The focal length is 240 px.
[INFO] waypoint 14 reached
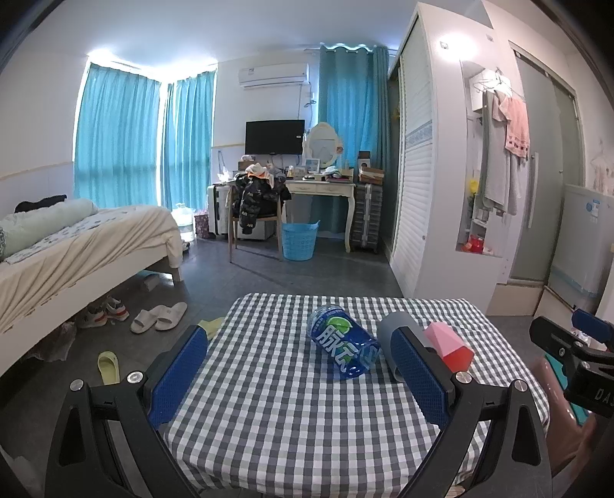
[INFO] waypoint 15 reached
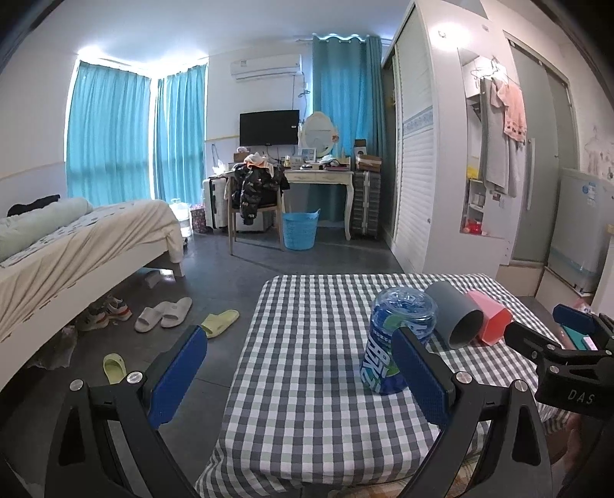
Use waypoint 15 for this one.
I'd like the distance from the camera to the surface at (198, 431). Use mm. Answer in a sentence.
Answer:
The surface at (198, 431) sits about 588 millimetres away.
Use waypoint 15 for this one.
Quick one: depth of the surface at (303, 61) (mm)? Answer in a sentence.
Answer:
The surface at (303, 61) sits about 2080 millimetres away.
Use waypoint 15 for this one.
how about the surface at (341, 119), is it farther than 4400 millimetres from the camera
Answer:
no
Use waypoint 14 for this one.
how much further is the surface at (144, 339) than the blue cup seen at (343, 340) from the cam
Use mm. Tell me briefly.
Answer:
Close to 707 millimetres.
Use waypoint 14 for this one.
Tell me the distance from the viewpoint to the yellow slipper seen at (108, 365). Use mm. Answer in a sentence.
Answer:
That's 753 millimetres.
